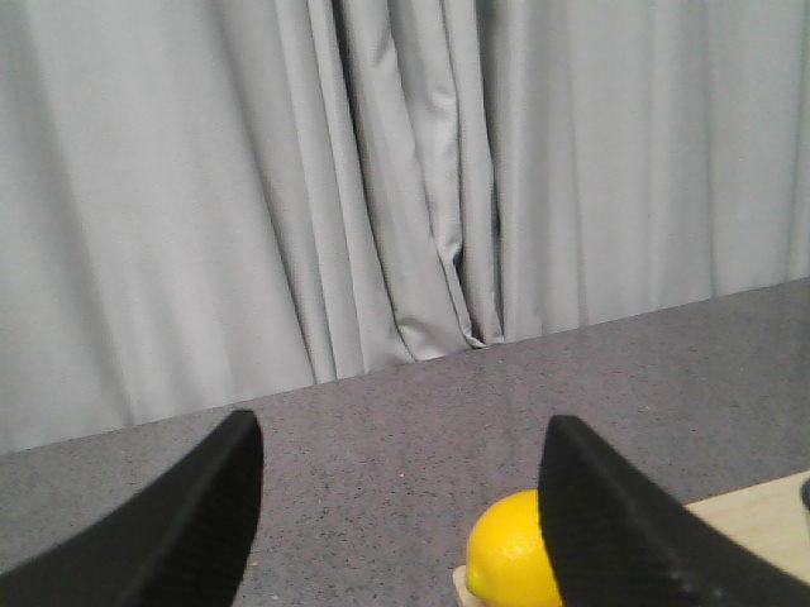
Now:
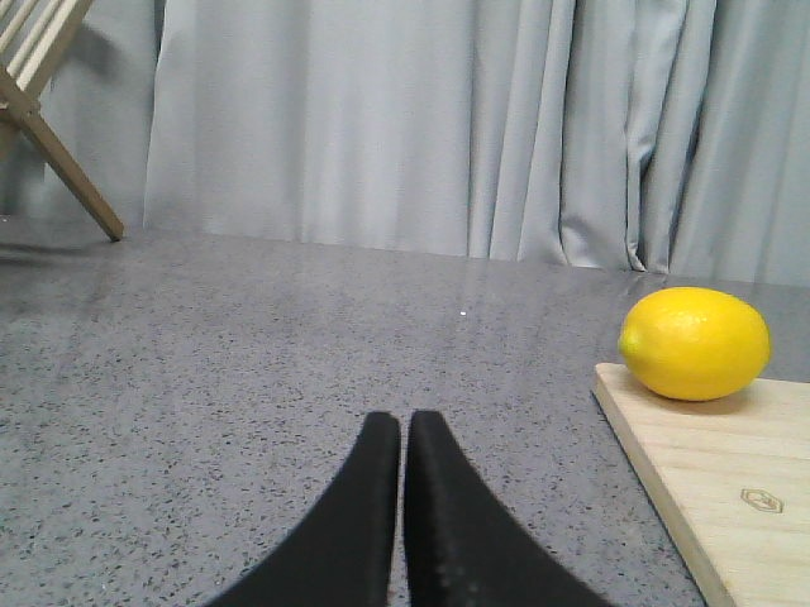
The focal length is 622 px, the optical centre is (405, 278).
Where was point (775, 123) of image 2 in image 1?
[562, 184]
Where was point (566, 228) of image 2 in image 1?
[404, 327]
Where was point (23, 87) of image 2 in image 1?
out of view
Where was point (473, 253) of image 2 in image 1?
[321, 378]
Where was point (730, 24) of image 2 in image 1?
[501, 115]
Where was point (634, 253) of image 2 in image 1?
[470, 335]
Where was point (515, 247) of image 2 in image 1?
[359, 361]
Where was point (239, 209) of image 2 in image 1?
[52, 412]
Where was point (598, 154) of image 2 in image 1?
[413, 261]
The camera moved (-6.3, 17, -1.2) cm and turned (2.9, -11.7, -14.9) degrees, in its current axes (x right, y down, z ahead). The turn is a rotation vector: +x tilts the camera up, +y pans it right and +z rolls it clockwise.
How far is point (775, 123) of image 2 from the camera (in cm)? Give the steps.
Match in image 1: (562, 184)
Lens distortion: small
Without the rotation = (562, 184) rotated by (-2.9, 11.7, 14.9) degrees = (721, 273)
Shift in y = 273 - 123 = 150 px
Pixels from centre = 273 - 278 = -5 px
Depth = (focal length * move down - pixels from centre * move ahead) / shift = (622 * 17 - (-5) * (-1.2)) / 150 = (10574 - 6) / 150 = 10568 / 150 = 70.5 cm
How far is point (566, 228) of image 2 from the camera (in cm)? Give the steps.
Match in image 1: (404, 327)
Lens distortion: small
Without the rotation = (404, 327) rotated by (-2.9, 11.7, 14.9) degrees = (514, 375)
Shift in y = 375 - 228 = 147 px
Pixels from centre = 375 - 278 = 97 px
Depth = (focal length * move down - pixels from centre * move ahead) / shift = (622 * 17 - 97 * (-1.2)) / 147 = (10574 - (-116.4)) / 147 = 10690.4 / 147 = 72.7 cm
